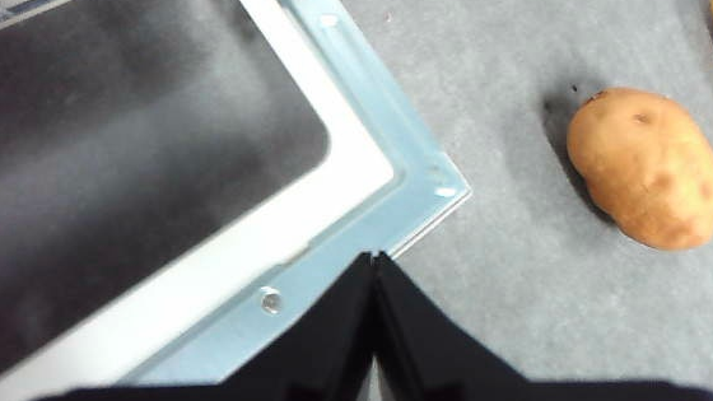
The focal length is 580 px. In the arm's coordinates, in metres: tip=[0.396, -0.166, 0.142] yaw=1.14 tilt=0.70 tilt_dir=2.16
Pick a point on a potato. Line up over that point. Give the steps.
Potato: at (649, 167)
Where the gripper would land: (278, 290)
Error right in the picture ≈ 0.184 m
Error up in the picture ≈ 0.058 m
Picture right, in the arm's axes = (cos(yaw), sin(yaw)) = (cos(1.14), sin(1.14)) = (0.418, 0.909)
Picture up, in the arm's axes = (-sin(yaw), cos(yaw)) = (-0.909, 0.418)
Move = error right · picture right + error up · picture up = 0.184 · (0.418, 0.909) + 0.058 · (-0.909, 0.418) = (0.024, 0.192) m
Target = tip + move = (0.396, -0.166) + (0.024, 0.192) = (0.420, 0.026) m
Distance to move = √(0.024² + 0.192²) = 0.193 m
Already lined up (within 0.02 m)? 0.193 ≥ 0.02, so no
